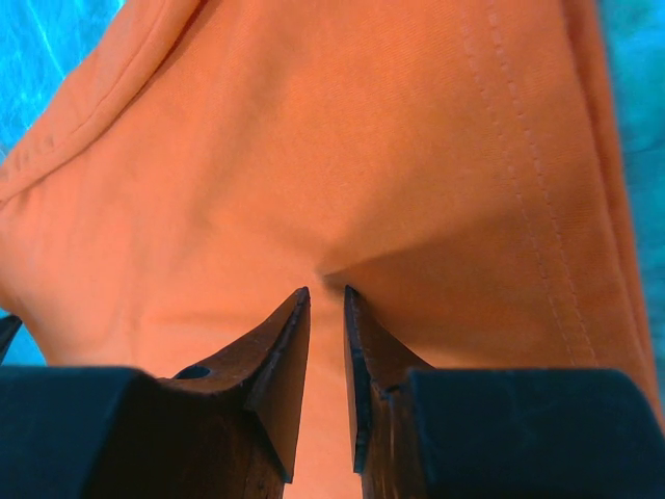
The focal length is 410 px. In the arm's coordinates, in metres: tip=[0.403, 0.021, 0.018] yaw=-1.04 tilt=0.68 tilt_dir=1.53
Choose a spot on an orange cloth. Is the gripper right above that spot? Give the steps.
Orange cloth: at (241, 151)
Where the gripper would land: (340, 286)
Gap right in the picture ≈ -0.041 m
Gap up in the picture ≈ 0.046 m
Picture right, in the arm's axes = (cos(yaw), sin(yaw)) = (cos(-1.04), sin(-1.04)) = (0.506, -0.862)
Picture up, in the arm's axes = (-sin(yaw), cos(yaw)) = (0.862, 0.506)
Move = gap right × picture right + gap up × picture up = -0.041 × (0.506, -0.862) + 0.046 × (0.862, 0.506) = (0.019, 0.059) m
New position = tip + move = (0.403, 0.021) + (0.019, 0.059) = (0.422, 0.080) m
Distance to move = √(0.019² + 0.059²) = 0.062 m
Lined up (within 0.02 m)? 0.062 ≥ 0.02, so no
